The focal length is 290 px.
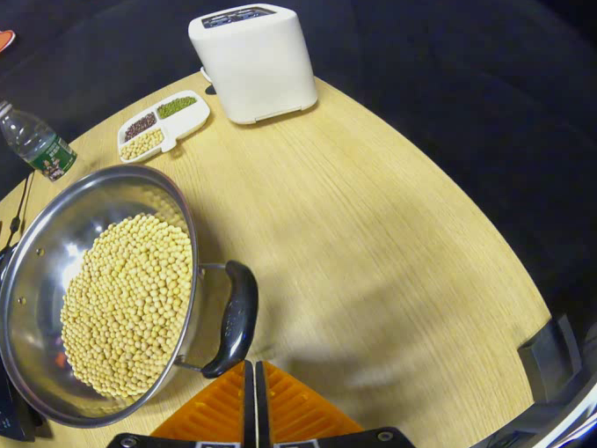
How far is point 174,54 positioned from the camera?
1.694 feet

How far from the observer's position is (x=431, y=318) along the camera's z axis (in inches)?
7.30

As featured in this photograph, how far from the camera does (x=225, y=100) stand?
31.0 cm

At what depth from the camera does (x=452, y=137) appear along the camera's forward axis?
0.68 m

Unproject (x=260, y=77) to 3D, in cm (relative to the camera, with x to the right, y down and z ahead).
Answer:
(-3.5, -19.4, 28.3)

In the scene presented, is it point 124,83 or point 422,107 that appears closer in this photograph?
point 124,83

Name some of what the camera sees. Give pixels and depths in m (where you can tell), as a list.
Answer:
- white toaster [254, 62]: 0.264 m
- water bottle [34, 141]
- steel pot [34, 273]: 0.215 m
- wooden table [368, 255]: 0.224 m

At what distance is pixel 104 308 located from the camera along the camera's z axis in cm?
21.4

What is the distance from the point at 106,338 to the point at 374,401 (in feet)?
0.78

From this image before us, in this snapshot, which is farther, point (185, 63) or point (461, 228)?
point (185, 63)

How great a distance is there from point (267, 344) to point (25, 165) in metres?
0.84

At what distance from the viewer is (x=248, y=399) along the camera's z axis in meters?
0.09

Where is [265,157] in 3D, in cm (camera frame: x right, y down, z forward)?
(-3.5, -8.7, 31.2)

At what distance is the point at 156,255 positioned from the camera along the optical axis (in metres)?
0.24

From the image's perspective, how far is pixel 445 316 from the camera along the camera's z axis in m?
0.18

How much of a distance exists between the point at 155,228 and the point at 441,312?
0.27 metres

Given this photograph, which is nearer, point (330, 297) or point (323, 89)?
point (330, 297)

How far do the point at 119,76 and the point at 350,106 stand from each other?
21.97 inches
